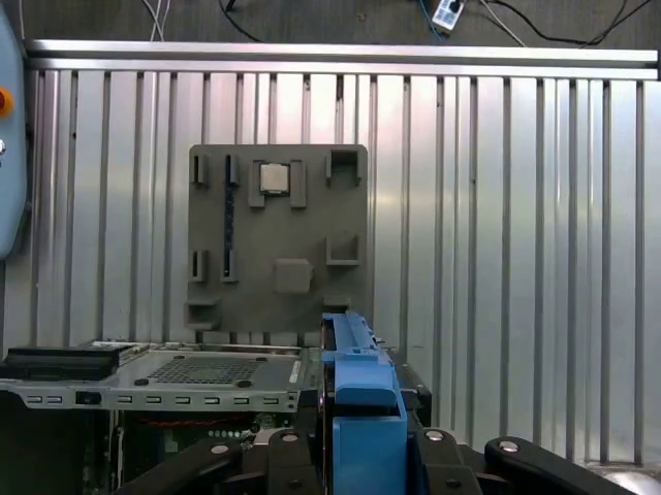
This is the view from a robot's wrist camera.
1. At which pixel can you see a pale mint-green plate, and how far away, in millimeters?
No pale mint-green plate in this image.
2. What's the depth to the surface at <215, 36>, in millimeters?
1347
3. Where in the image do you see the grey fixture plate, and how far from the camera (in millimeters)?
<276, 242>, 475mm
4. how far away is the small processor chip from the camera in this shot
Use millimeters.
468
